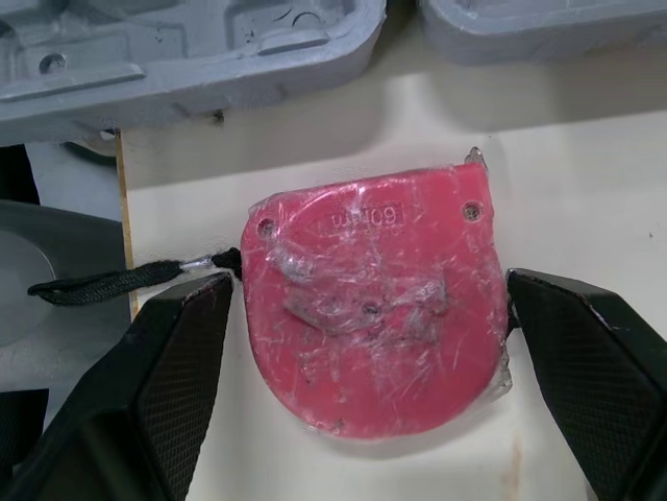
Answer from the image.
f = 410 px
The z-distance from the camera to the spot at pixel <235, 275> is 4.3in.
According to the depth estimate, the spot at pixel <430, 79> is 4.1in from the camera.
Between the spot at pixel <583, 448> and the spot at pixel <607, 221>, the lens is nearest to the spot at pixel <583, 448>.
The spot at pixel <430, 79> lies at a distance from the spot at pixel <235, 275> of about 2.8in.
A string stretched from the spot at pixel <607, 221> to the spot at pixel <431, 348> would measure 2.3in.
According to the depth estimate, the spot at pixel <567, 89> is 4.0in from the camera.
